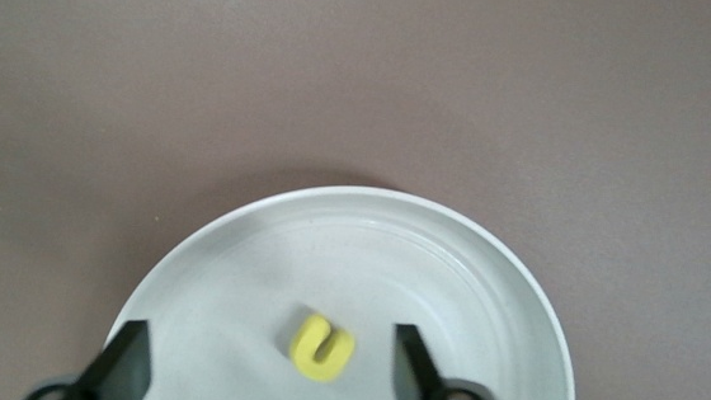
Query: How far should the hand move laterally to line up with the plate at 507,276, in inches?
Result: Right: 4 inches
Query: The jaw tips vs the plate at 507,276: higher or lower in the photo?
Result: Lower
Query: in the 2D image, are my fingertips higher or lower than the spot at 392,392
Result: Higher
